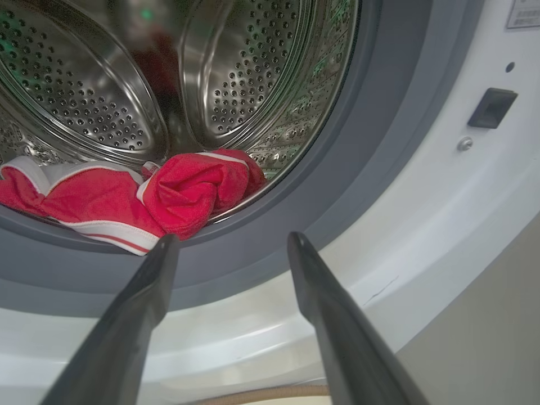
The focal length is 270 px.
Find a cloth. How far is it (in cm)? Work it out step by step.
Position in the image: (123, 208)
Endpoints: (13, 208), (241, 200)
Span in pixels = sqrt((241 - 13)^2 + (208 - 200)^2) = 228 px
True span: about 18.9 cm
Distance from the camera = focal length * true span / span in pixels = 270 * 18.9 / 228 = 22.4 cm
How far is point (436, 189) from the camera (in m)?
0.187
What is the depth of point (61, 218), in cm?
21.8
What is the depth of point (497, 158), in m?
0.171
